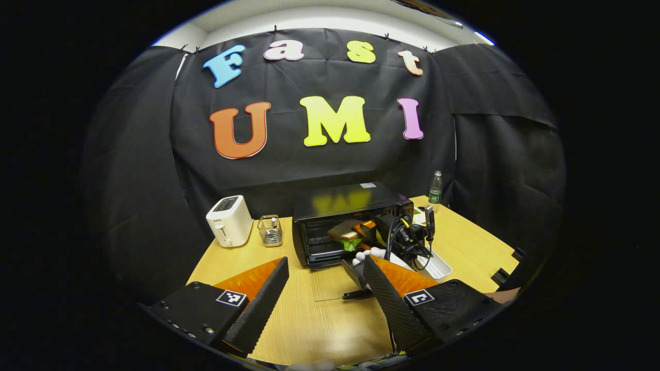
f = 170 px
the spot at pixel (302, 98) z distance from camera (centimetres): 64.8
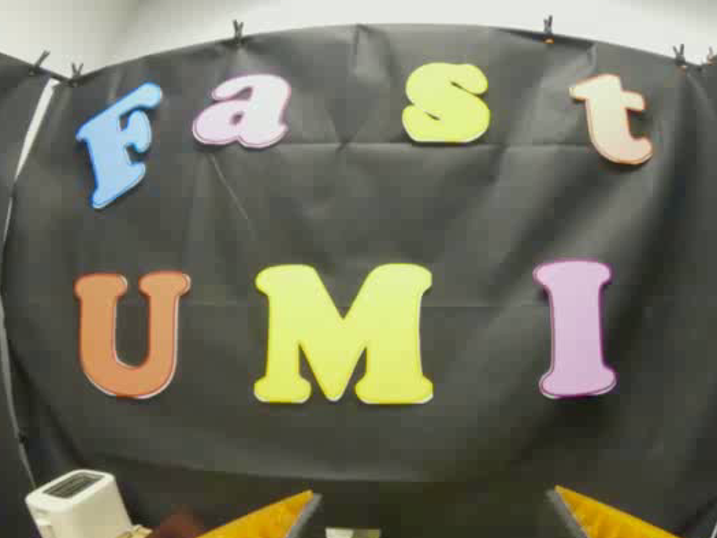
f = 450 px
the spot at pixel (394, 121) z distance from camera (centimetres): 89.5
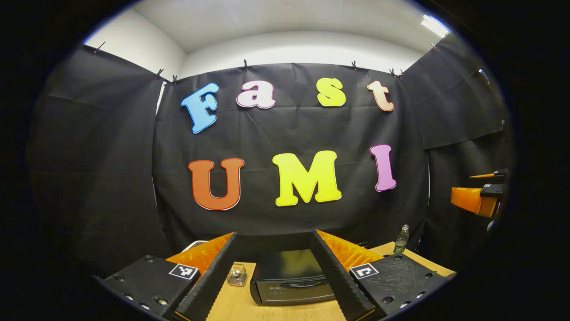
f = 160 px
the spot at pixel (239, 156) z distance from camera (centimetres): 74.9
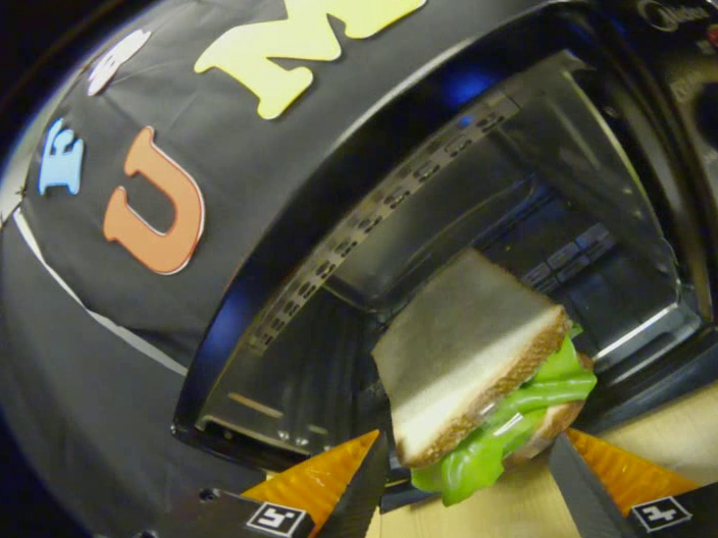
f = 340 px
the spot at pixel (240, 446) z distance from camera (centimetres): 18.1
